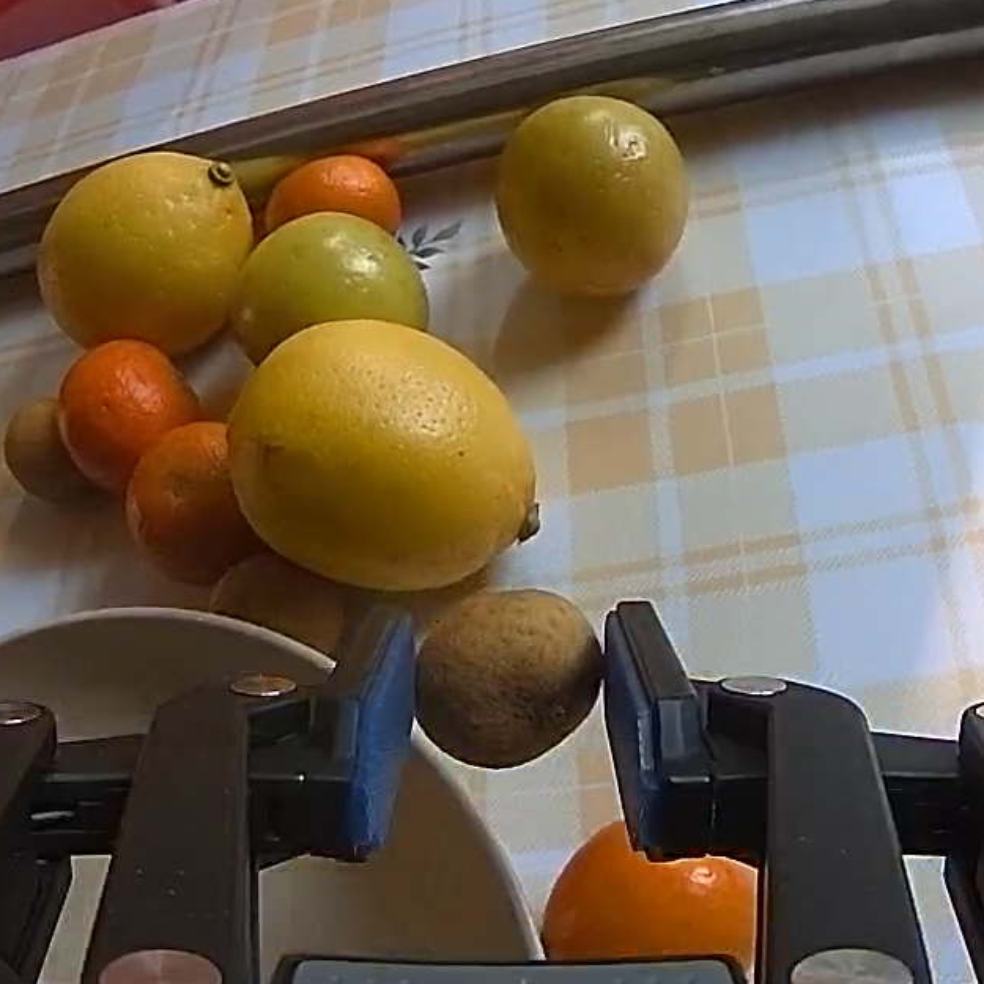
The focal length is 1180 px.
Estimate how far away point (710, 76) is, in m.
0.300
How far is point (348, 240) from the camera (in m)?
0.268
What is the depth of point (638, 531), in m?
0.247
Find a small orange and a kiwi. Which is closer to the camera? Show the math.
Small orange: at (120, 392), depth: about 27.2 cm
Kiwi: at (514, 663), depth: about 13.4 cm
Depths: 13.4 < 27.2
Closer: kiwi
